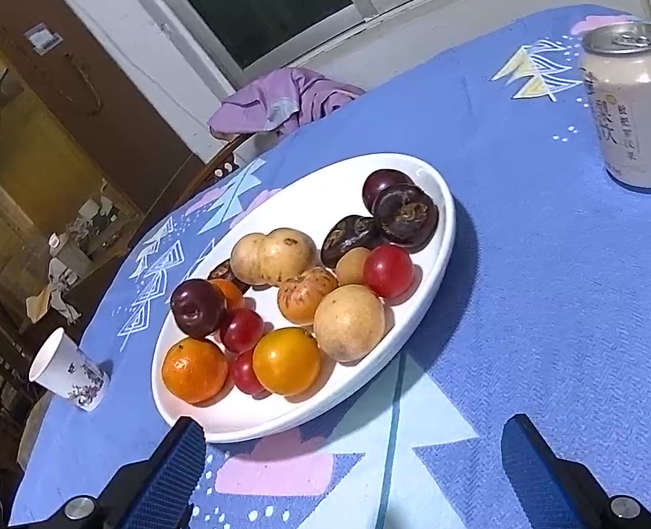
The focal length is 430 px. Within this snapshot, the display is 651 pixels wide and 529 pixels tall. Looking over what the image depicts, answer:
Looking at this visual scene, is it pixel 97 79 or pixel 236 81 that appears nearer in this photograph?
pixel 97 79

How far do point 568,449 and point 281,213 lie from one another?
31.5 centimetres

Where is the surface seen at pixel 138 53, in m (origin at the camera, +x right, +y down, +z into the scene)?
(-0.676, -0.769, 1.293)

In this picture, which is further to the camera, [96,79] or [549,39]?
[96,79]

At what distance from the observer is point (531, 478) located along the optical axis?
0.278 feet

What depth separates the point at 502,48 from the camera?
1.434 feet

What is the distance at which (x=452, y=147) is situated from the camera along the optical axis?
350 mm

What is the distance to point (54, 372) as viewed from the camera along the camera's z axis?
15.25 inches

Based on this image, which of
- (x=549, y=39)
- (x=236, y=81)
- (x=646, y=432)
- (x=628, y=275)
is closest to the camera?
(x=646, y=432)

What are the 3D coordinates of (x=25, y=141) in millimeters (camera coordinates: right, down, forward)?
(-1126, -486, 1259)

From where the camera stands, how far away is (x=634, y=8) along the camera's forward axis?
906mm

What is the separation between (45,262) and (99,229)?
1.607ft

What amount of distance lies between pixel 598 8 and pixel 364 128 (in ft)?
1.165

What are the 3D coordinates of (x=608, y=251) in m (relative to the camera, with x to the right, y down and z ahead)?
(0.151, -0.010, 0.192)

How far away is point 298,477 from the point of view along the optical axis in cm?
21.0

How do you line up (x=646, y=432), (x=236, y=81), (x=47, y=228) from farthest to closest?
(x=47, y=228), (x=236, y=81), (x=646, y=432)

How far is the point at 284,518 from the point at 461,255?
18.7 cm

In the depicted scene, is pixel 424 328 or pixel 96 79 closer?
pixel 424 328

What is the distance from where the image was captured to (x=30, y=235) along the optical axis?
1.631m

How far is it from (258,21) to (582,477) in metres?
1.605

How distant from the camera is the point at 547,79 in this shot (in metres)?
0.339

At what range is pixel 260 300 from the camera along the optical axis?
340 mm

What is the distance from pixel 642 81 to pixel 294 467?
27.9 centimetres
